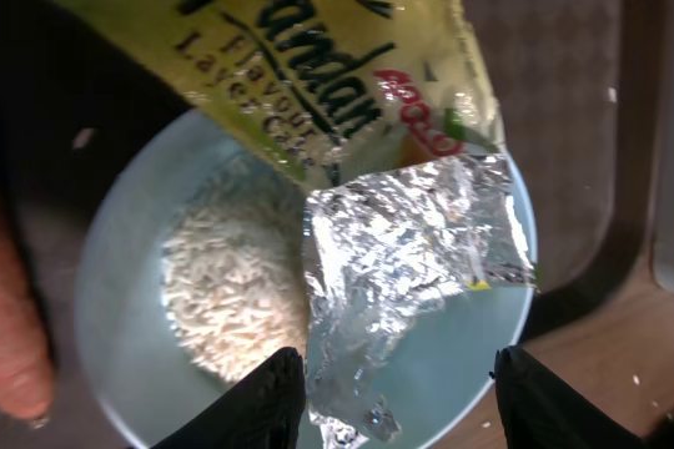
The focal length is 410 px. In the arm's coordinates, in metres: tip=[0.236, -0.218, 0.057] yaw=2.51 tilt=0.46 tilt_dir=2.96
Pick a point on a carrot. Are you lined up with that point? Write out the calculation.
Carrot: at (23, 366)
Spot straight below the gripper: (324, 273)
Error right in the image ≈ -0.087 m
Error up in the image ≈ -0.010 m
Image right, in the arm's axes = (cos(yaw), sin(yaw)) = (cos(2.51), sin(2.51)) = (-0.807, 0.590)
Image up, in the arm's axes = (-sin(yaw), cos(yaw)) = (-0.590, -0.807)
Move = error right × image right + error up × image up = -0.087 × (-0.807, 0.590) + (-0.010) × (-0.590, -0.807) = (0.076, -0.043) m
Target = tip + move = (0.236, -0.218) + (0.076, -0.043) = (0.312, -0.261) m
Distance to move = √(0.076² + (-0.043)²) = 0.087 m
Lined up (within 0.02 m)? 0.087 ≥ 0.02, so no
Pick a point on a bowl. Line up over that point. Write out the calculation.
Bowl: at (152, 391)
Spot straight below the gripper: (324, 273)
Error right in the image ≈ -0.054 m
Error up in the image ≈ -0.014 m
Image right, in the arm's axes = (cos(yaw), sin(yaw)) = (cos(2.51), sin(2.51)) = (-0.807, 0.590)
Image up, in the arm's axes = (-sin(yaw), cos(yaw)) = (-0.590, -0.807)
Move = error right × image right + error up × image up = -0.054 × (-0.807, 0.590) + (-0.014) × (-0.590, -0.807) = (0.052, -0.021) m
Target = tip + move = (0.236, -0.218) + (0.052, -0.021) = (0.288, -0.239) m
Distance to move = √(0.052² + (-0.021)²) = 0.056 m
Lined up already (within 0.02 m)? 0.056 ≥ 0.02, so no
